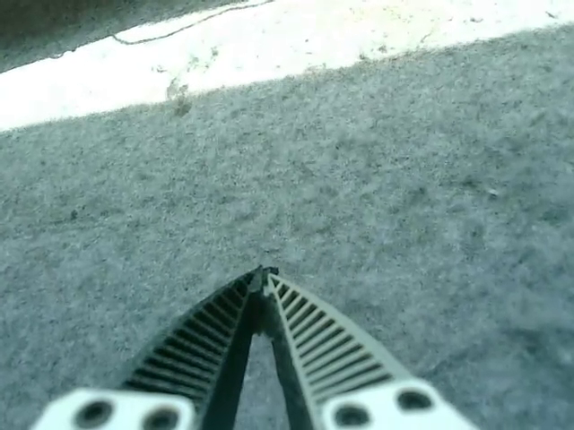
Taking depth into account, the surface at 284,141 and the surface at 202,364 are 167 mm apart.
The camera is separated from the surface at 308,356 by 86 mm.
Measured from the camera, the farther of the surface at 202,364 and the surface at 193,289 is the surface at 193,289.
The camera's distance to the surface at 95,301 is greater than its distance to the surface at 357,354 by 126 mm.
